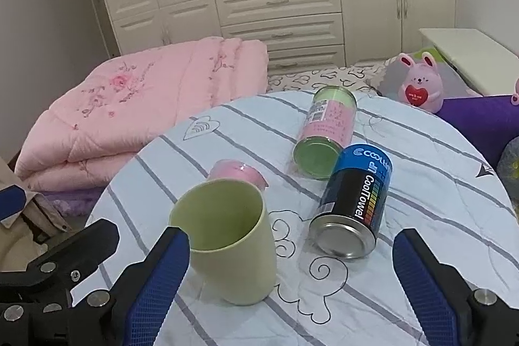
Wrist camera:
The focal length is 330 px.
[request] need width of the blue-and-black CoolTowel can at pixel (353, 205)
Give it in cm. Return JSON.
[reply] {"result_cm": 6.0}
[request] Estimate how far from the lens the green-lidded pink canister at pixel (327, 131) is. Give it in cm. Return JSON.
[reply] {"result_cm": 38.1}
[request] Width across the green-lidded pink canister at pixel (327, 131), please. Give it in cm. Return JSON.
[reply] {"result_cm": 6.1}
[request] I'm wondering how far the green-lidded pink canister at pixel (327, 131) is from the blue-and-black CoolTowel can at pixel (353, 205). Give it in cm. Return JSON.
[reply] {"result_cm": 12.0}
